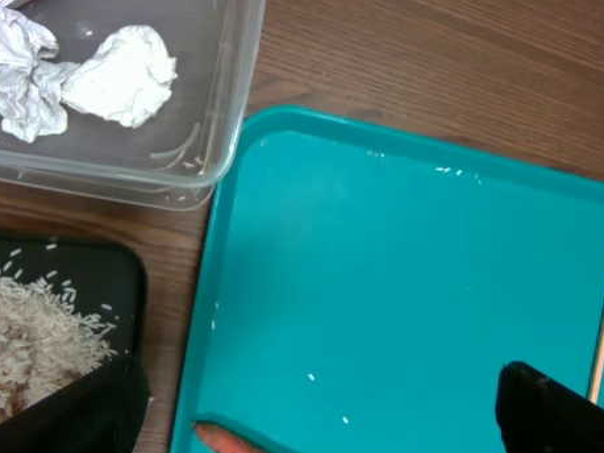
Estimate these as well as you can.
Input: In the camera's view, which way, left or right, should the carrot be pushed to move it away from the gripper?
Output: left
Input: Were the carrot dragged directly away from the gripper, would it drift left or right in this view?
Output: left
